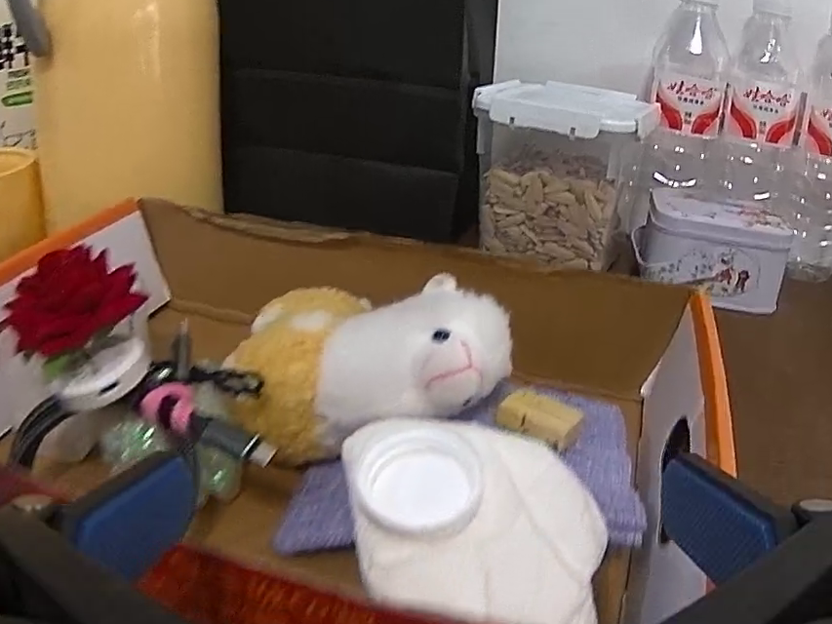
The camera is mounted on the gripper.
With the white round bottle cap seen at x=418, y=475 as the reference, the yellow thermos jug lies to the left in the picture.
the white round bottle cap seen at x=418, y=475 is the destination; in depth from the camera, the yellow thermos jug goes closer
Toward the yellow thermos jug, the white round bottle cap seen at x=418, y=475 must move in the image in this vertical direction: up.
